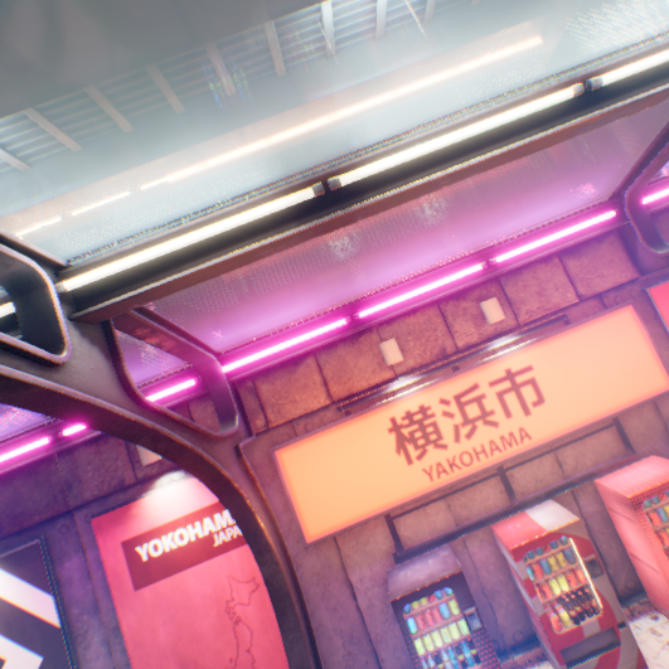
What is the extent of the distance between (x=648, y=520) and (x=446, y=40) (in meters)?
14.3

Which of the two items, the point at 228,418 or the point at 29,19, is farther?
the point at 29,19

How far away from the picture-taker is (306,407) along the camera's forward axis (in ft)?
23.8

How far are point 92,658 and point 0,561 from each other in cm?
220

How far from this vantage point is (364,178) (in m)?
3.44

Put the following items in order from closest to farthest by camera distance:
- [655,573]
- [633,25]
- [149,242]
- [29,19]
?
[149,242] → [655,573] → [29,19] → [633,25]

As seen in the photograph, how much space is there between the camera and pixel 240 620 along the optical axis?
692cm

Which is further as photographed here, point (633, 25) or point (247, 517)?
point (633, 25)

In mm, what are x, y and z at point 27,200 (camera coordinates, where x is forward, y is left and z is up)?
(13142, 9770, 4319)

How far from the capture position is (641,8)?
11625 mm

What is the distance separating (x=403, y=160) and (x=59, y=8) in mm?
9036

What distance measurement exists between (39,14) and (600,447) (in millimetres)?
13236

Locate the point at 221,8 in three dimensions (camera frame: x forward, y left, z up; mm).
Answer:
(8789, 2557, 7419)

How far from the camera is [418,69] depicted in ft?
42.9

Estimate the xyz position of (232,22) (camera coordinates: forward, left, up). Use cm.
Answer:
(920, 241, 743)

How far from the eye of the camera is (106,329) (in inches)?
149

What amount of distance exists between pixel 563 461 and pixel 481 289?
129 inches

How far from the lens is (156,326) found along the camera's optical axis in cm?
466

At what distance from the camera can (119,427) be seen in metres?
3.65

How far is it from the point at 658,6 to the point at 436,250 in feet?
43.6

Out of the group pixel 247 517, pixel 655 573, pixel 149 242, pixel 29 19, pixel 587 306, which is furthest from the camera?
pixel 29 19

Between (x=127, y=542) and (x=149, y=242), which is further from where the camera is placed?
(x=127, y=542)

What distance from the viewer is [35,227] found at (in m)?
14.1
